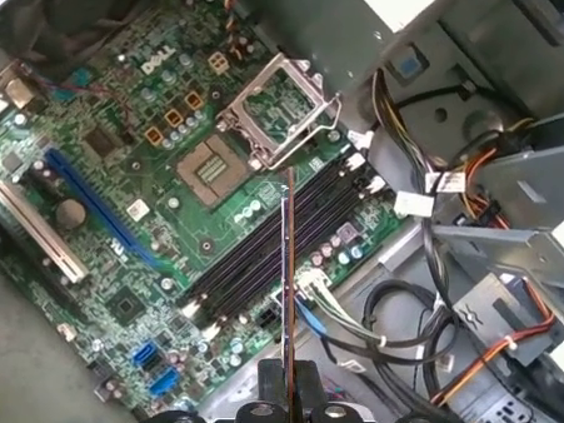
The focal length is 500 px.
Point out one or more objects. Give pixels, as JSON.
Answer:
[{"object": "ram", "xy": [287, 294]}]

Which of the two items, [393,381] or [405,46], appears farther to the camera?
[405,46]

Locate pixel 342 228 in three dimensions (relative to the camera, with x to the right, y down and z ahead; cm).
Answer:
(4.1, 1.2, 34.5)

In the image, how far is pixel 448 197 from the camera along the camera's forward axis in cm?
35.8

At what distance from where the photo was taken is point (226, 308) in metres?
0.342

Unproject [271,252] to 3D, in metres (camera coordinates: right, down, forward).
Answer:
(-0.007, 0.028, 0.344)

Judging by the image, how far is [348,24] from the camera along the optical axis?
0.241 metres

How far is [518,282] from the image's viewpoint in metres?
0.320

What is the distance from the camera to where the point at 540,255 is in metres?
0.238

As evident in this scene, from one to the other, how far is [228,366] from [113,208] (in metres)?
0.139

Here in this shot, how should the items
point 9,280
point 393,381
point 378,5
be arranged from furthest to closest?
point 9,280, point 393,381, point 378,5

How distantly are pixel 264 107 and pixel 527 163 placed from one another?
170mm

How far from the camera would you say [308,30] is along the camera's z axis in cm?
28.8

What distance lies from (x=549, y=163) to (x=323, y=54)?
0.451ft

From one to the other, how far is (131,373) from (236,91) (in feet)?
0.701

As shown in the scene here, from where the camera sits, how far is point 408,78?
0.366m

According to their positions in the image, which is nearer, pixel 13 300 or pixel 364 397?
pixel 13 300

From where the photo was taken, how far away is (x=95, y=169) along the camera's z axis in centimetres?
34.3
